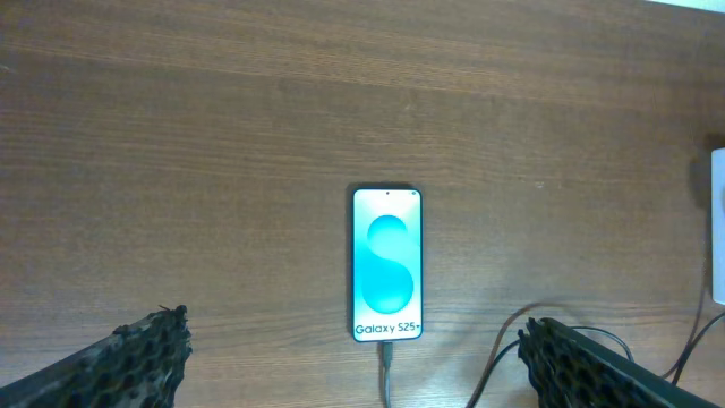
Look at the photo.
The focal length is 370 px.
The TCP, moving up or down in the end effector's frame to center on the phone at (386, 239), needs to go 5.1 inches down.
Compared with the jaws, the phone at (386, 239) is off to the right.
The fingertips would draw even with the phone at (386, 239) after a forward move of 10.2 inches.
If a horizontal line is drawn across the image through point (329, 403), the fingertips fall above it.
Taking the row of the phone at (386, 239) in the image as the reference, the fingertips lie below it.
